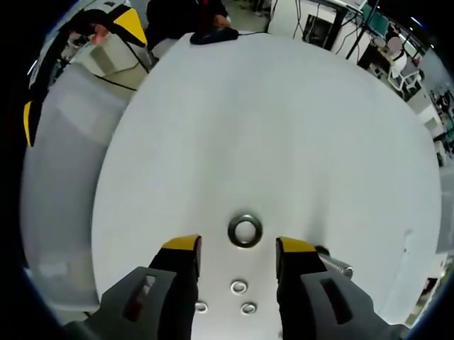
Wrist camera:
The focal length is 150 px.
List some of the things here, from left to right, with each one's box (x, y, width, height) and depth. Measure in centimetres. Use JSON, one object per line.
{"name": "large metal ring", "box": [228, 215, 34, 34], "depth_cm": 14.6}
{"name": "small metal nut", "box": [230, 280, 18, 15], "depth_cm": 12.7}

